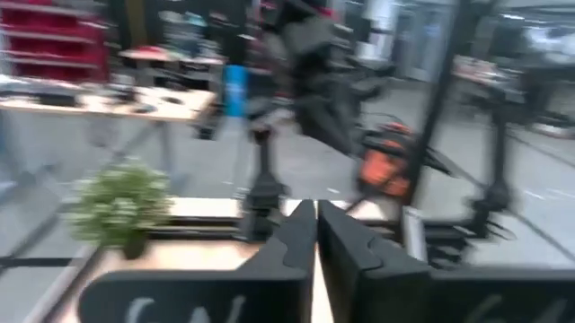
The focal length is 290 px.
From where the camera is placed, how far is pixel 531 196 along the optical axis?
3011 millimetres

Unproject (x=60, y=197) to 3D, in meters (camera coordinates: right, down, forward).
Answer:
(-1.797, 0.265, 2.254)

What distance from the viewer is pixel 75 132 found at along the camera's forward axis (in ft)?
10.939

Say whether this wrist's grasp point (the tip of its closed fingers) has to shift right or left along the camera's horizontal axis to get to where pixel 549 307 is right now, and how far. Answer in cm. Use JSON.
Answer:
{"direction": "right", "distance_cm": 2.2}

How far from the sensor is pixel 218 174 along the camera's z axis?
281.0 centimetres

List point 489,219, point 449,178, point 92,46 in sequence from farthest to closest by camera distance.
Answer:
1. point 92,46
2. point 449,178
3. point 489,219

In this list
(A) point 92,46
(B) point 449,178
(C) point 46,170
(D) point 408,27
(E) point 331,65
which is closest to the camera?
(E) point 331,65

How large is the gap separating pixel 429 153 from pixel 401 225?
0.212 metres

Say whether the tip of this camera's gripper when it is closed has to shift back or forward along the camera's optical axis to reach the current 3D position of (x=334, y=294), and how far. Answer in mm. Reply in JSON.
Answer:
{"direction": "back", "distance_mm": 27}

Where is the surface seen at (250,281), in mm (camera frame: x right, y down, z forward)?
(-5, 15, 38)

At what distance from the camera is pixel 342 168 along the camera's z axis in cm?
324.5

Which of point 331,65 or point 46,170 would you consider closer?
point 331,65

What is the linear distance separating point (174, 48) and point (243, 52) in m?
1.077

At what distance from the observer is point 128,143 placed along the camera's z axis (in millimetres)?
3125

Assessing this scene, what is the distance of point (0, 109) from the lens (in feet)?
5.705

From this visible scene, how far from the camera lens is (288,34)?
33.5cm

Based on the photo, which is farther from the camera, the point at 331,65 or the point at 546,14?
the point at 546,14

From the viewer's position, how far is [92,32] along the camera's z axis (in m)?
4.149

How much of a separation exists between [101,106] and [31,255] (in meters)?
0.979

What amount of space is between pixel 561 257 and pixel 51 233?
3.651 m

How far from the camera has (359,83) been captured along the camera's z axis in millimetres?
348

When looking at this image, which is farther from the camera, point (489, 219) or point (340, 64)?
point (489, 219)

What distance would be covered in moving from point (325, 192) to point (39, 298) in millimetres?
2104

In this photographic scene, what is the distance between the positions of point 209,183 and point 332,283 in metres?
2.683

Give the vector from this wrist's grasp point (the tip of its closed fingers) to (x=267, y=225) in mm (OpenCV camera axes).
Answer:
(-67, 135, 619)

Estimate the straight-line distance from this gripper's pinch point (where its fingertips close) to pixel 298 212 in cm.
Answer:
1.9

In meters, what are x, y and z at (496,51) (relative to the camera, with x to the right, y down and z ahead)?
(3.305, -1.803, 4.604)
